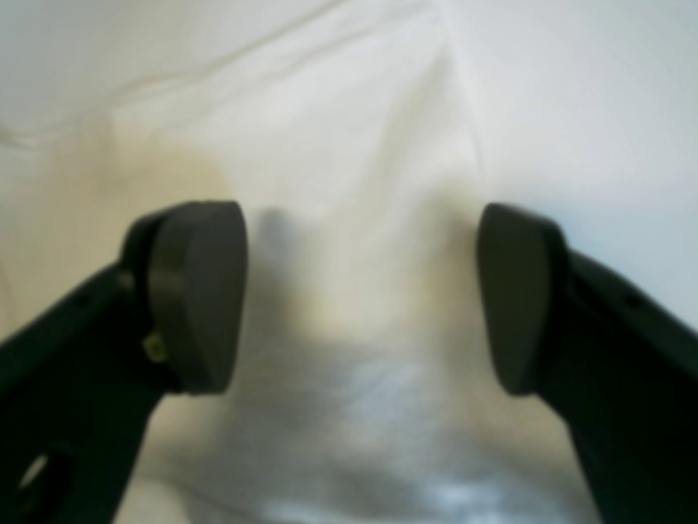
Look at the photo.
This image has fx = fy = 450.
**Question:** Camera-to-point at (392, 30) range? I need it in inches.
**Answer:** 6.1 inches

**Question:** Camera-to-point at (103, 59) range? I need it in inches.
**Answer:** 7.4 inches

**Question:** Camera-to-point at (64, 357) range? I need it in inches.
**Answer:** 2.5 inches

